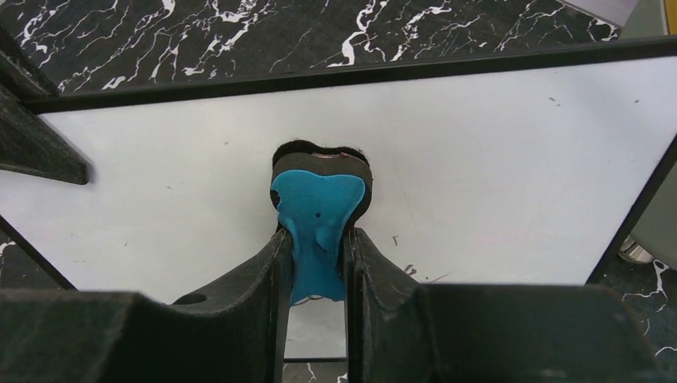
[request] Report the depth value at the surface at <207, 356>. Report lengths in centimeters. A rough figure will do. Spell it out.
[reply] Five centimetres.
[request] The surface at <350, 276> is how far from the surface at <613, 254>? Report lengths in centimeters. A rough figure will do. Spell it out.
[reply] Fourteen centimetres.
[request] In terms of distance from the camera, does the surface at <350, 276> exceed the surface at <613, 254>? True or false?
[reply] False.
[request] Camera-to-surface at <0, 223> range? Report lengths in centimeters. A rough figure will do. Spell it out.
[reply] Sixteen centimetres.
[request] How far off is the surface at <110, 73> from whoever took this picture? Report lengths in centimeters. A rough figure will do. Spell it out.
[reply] Thirty-seven centimetres.
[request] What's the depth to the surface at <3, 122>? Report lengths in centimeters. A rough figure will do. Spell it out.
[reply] Twelve centimetres.
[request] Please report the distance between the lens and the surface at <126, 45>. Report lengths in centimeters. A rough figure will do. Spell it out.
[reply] Thirty-eight centimetres.
